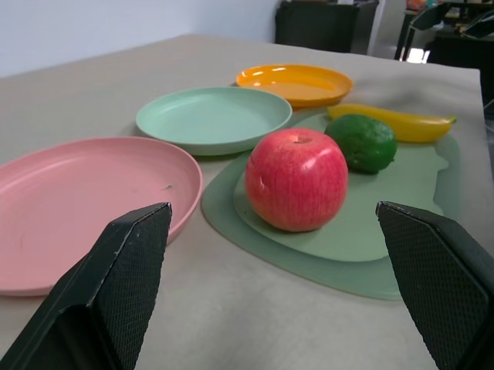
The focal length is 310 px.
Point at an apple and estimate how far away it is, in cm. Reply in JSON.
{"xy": [297, 169], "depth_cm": 20.0}
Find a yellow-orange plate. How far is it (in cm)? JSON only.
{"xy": [306, 85], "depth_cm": 54.6}
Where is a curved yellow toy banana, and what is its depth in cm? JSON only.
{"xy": [414, 134], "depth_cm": 34.5}
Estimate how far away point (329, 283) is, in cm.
19.8
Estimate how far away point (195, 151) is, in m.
0.313
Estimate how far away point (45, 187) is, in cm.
27.8
